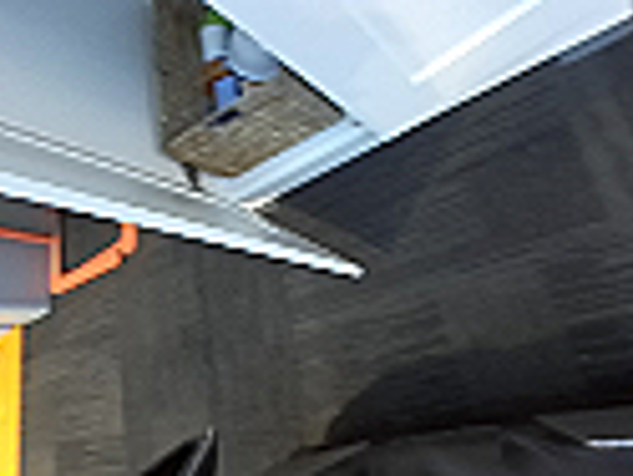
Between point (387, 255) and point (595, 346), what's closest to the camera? Pretty sure it's point (595, 346).
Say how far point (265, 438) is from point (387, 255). Approximately 46.9cm.
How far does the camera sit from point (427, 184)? Roughly 85.4cm.
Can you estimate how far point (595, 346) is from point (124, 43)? They're about 111.7cm apart.
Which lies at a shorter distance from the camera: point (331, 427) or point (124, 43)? Point (331, 427) is nearer the lens.
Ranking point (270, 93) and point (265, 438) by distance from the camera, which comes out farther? Point (265, 438) is further.
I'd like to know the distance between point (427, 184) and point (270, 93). It comes to 34.0cm.
